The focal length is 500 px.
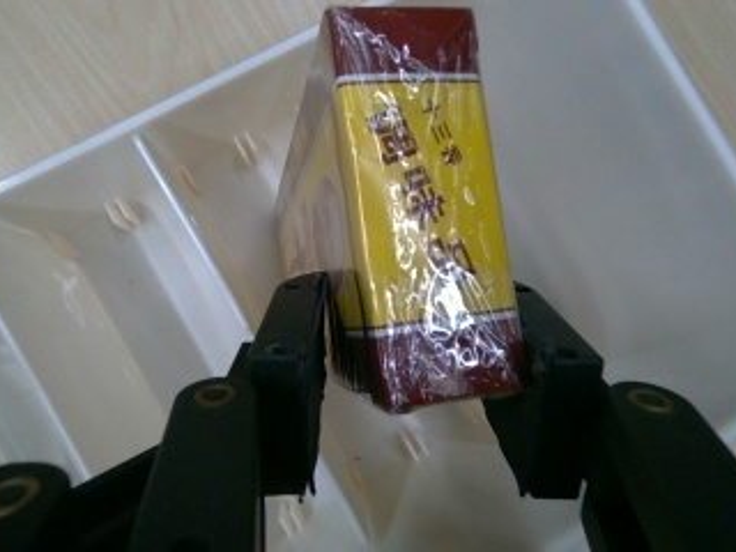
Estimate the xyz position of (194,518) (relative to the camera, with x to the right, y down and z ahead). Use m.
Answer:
(-0.017, 0.024, 0.048)

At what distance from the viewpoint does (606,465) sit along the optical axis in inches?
2.65

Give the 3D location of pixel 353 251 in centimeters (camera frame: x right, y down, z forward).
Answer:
(-0.2, -0.3, 7.2)

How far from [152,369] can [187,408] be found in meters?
0.130

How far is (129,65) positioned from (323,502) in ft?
0.600

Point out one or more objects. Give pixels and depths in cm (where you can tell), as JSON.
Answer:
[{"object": "white tray", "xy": [718, 208]}, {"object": "wrapped yellow-and-maroon box", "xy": [405, 194], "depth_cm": 7.2}]

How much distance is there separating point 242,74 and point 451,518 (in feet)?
0.582

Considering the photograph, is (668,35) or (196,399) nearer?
(196,399)

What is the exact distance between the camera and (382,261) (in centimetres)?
7.1

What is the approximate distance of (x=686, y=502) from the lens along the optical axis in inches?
2.05

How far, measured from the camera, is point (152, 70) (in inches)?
7.57

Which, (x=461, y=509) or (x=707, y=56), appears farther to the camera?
(x=707, y=56)

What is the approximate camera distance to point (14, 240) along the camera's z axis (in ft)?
0.516

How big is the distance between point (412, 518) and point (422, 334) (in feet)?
0.467

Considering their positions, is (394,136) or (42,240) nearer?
(394,136)

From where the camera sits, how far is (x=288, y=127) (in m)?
0.193

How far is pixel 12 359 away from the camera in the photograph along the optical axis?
0.175m

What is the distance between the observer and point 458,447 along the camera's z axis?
0.191 meters
